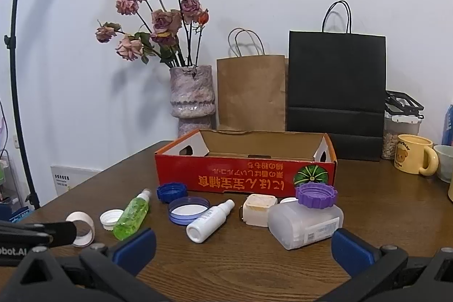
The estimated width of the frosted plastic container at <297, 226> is 5 cm.
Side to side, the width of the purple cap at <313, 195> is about 5 cm.
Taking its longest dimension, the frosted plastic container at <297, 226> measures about 10 cm.
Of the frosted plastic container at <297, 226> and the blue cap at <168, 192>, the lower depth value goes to the frosted plastic container.
